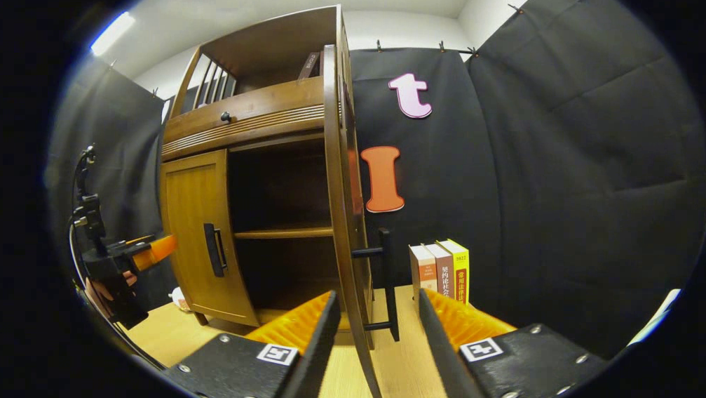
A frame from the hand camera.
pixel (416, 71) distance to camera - 92.9 centimetres
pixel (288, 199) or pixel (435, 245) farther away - pixel (288, 199)
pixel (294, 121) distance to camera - 43.6 centimetres
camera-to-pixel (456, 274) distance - 43.1 centimetres
